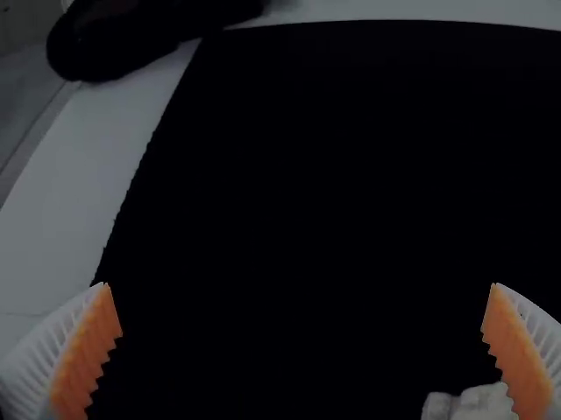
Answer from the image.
How far is the surface at <7, 140> from me, looking through this camera? 221.8cm.
How much distance separates the camera from the surface at <122, 99>? 64.1cm.
The surface at <64, 190> is how far from the camera? 49.9cm.
